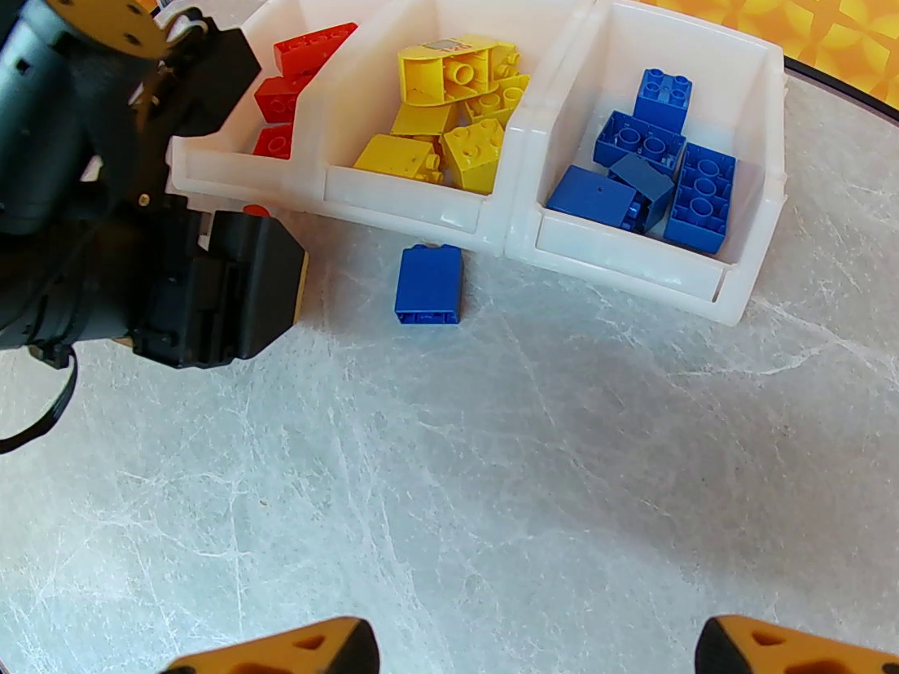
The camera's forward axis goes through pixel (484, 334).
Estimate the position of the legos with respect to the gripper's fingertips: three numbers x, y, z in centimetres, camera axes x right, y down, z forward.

[-2.8, -15.4, 18.1]

